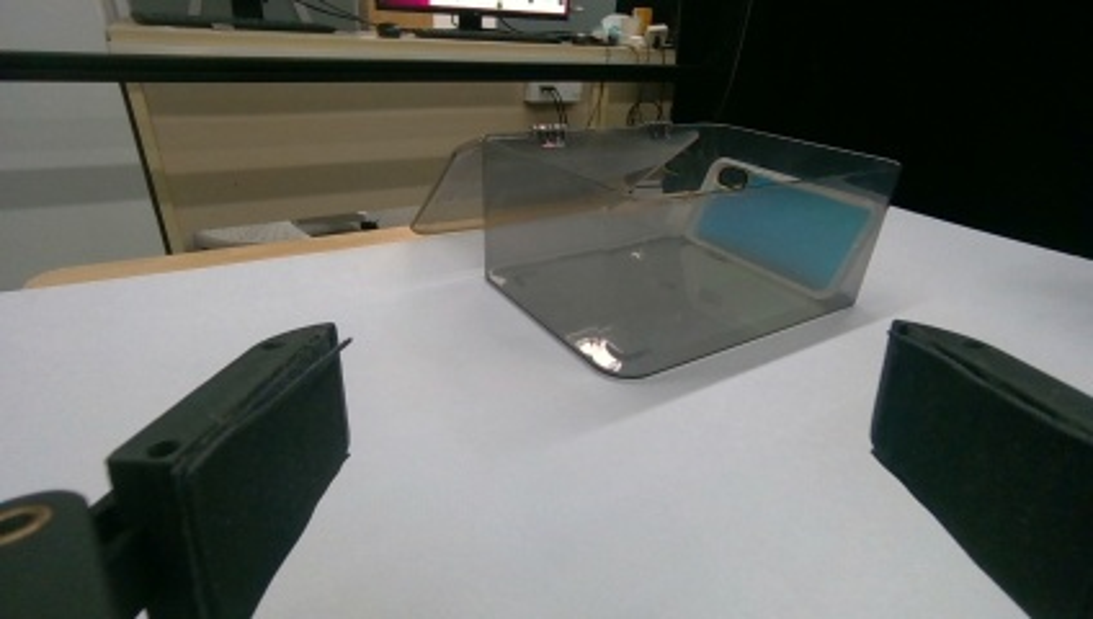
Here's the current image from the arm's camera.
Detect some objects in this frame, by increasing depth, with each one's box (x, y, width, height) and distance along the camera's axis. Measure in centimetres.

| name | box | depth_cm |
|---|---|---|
| transparent gray plastic box | [454, 124, 446, 255] | 25.8 |
| wooden desk | [108, 23, 567, 230] | 126.5 |
| white power outlet | [523, 83, 60, 20] | 156.9 |

